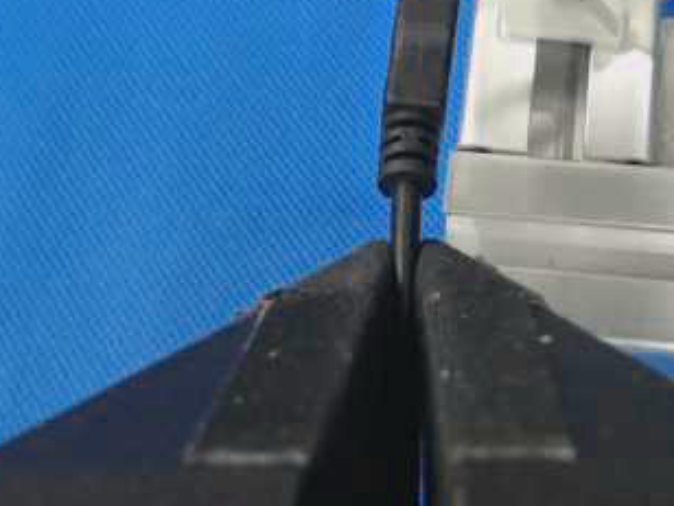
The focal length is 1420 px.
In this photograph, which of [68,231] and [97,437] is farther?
[68,231]

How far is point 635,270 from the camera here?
0.206 meters

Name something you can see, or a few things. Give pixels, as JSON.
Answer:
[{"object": "wire", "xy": [423, 49]}]

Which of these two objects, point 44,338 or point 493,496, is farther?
point 44,338

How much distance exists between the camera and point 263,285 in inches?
9.33

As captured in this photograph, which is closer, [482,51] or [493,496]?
[493,496]

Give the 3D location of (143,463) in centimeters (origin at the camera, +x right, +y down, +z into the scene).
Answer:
(-1.1, 1.2, 8.1)

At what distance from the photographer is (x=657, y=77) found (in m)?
0.218

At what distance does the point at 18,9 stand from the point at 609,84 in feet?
0.381

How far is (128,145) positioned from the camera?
0.253m

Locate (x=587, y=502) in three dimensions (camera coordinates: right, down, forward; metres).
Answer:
(0.013, 0.013, 0.076)

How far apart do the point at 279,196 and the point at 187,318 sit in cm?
2.7

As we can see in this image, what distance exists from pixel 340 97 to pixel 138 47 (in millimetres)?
39

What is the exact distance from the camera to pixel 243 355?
106 millimetres

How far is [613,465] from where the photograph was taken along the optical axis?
0.080 m

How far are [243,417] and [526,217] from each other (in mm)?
124

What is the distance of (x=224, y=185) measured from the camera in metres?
0.247

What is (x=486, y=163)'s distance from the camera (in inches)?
8.29
